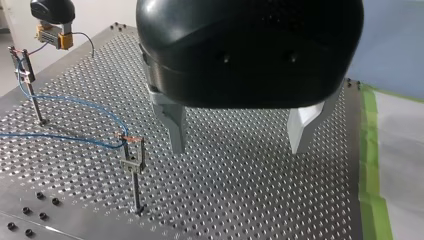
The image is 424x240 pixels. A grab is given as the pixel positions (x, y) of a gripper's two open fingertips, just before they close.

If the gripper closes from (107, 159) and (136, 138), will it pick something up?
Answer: Yes

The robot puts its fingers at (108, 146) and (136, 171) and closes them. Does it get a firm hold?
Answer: No

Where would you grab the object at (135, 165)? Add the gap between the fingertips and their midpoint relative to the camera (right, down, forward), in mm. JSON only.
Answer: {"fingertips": [[110, 148], [153, 153]], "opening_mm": 60, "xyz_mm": [-117, 30, 427]}

